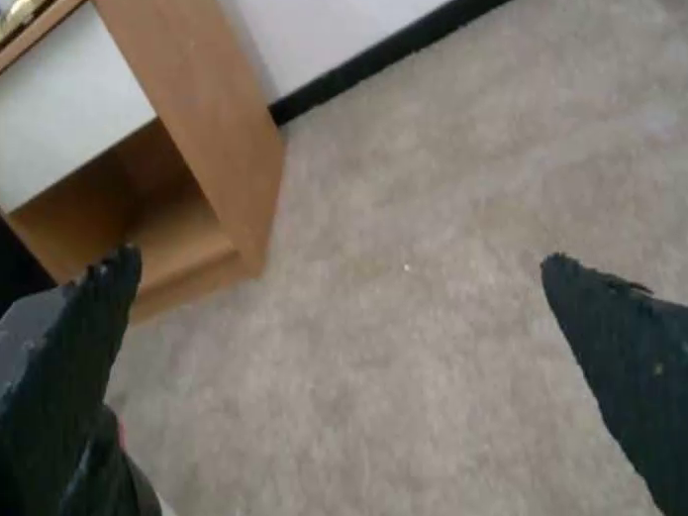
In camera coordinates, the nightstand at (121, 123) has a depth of 27.9 inches.
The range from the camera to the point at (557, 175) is 26.4 inches.
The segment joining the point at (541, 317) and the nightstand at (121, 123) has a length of 24.3 inches.
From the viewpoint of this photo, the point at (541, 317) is 22.2 inches away.
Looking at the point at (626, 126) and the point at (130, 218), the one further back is the point at (130, 218).
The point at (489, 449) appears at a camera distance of 20.1 inches.
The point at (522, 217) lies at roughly 25.9 inches from the camera.
